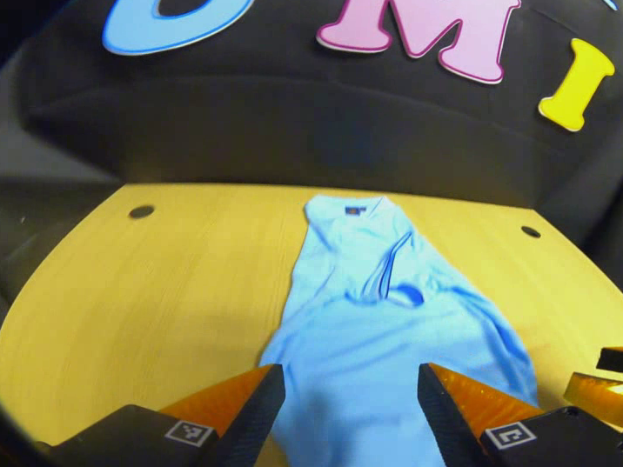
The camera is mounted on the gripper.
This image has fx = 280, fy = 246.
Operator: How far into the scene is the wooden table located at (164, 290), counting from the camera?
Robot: about 30.9 centimeters
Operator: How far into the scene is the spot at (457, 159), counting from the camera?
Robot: about 51.0 centimeters
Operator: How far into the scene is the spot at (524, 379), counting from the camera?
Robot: about 18.4 centimeters
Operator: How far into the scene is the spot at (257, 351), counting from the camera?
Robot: about 24.9 centimeters
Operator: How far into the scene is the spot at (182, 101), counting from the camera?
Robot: about 40.2 centimeters
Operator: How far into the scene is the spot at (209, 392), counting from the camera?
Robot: about 10.0 centimeters
